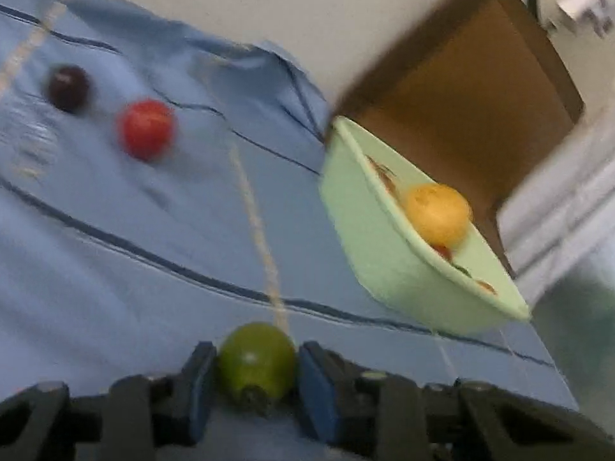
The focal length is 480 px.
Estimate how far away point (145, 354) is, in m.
0.151
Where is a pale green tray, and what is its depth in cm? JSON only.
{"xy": [399, 270], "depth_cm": 27.1}
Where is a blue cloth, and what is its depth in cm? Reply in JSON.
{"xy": [87, 270], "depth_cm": 15.9}
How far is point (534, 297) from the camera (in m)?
0.638
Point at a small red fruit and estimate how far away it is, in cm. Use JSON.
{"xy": [144, 123], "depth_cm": 21.2}
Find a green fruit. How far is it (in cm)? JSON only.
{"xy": [258, 359], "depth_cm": 14.8}
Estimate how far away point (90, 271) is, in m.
0.159
